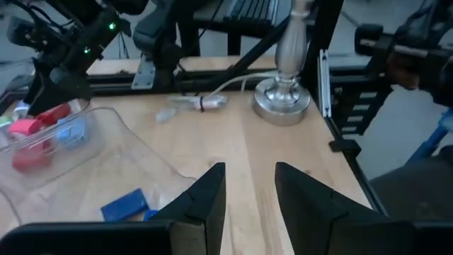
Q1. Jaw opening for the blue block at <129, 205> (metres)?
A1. 0.033

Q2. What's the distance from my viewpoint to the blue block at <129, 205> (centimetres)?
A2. 35.0

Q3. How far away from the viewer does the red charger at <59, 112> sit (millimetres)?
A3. 484

